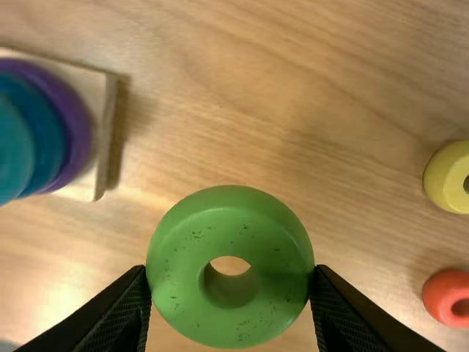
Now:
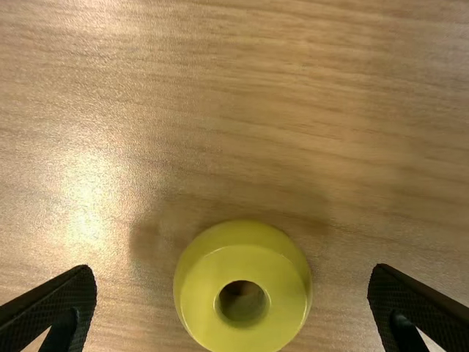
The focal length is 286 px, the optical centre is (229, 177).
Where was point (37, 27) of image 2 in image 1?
out of view
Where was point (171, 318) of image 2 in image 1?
[403, 191]
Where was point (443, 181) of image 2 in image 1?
out of view
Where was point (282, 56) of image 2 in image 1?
out of view
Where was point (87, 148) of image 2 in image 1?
[402, 80]
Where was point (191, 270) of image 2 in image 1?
[462, 158]
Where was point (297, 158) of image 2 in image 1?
out of view
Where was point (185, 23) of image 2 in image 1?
out of view
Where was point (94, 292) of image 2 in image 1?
on the gripper
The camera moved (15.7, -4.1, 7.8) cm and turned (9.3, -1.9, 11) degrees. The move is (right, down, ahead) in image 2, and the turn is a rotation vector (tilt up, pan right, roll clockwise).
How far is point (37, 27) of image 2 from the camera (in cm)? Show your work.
In image 1: out of view, so can't triangulate
Depth by eye ≈ 9.9 cm
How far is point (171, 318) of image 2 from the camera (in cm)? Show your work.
In image 1: (403, 191)
Lens distortion: small
Without the rotation = (403, 191) rotated by (-9.3, 1.9, -11) degrees = (422, 203)
Parallax in x = 422 - 171 = 251 px
Pixels from centre = 422 - 229 = 193 px
Depth = (focal length · move right - pixels from centre · move ahead) / parallax = (286 · 15.7 - 193 · 7.8) / 251 = (4490.2 - 1505.4) / 251 = 2984.8 / 251 = 11.9 cm
